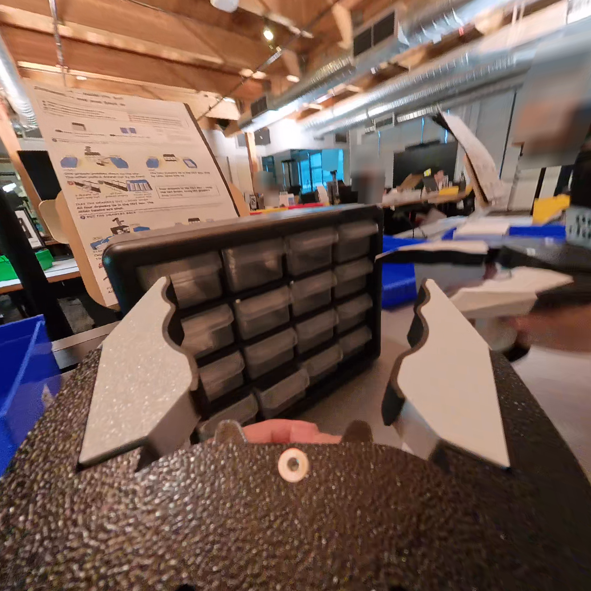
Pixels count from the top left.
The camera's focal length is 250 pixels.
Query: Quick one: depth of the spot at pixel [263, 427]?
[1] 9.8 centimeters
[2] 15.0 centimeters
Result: 2
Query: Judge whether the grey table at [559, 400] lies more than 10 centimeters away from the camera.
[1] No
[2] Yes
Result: 2
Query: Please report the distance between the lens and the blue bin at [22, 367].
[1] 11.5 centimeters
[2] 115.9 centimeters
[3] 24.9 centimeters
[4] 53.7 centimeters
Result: 3
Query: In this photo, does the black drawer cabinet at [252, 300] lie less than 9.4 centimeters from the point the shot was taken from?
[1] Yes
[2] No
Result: 2
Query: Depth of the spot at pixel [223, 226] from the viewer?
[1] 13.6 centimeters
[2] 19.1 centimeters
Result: 2
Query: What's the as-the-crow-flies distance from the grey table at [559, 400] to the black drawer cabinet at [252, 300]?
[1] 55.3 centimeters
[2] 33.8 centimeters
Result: 2
